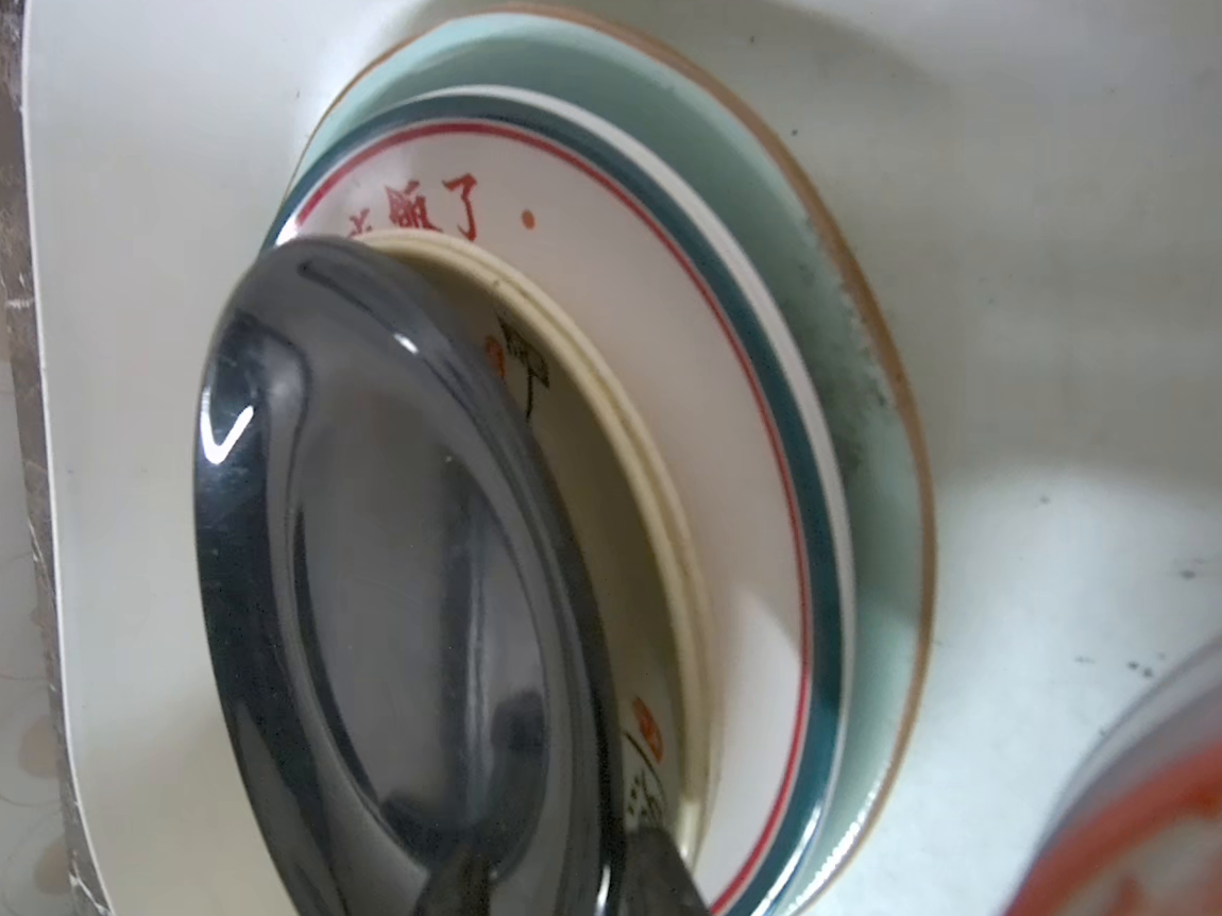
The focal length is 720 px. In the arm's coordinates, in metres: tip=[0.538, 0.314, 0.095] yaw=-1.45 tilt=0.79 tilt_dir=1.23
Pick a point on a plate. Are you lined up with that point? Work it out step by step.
Plate: at (554, 51)
Spot straight below the gripper: (613, 821)
Error right in the picture ≈ -0.031 m
Error up in the picture ≈ 0.112 m
Picture right, in the arm's axes = (cos(yaw), sin(yaw)) = (cos(-1.45), sin(-1.45)) = (0.121, -0.993)
Picture up, in the arm's axes = (-sin(yaw), cos(yaw)) = (0.993, 0.121)
Move = error right × picture right + error up × picture up = -0.031 × (0.121, -0.993) + 0.112 × (0.993, 0.121) = (0.107, 0.044) m
Goal = tip + move = (0.538, 0.314) + (0.107, 0.044) = (0.645, 0.358) m
Distance to move = √(0.107² + 0.044²) = 0.116 m
Lined up (within 0.02 m)? 0.116 ≥ 0.02, so no
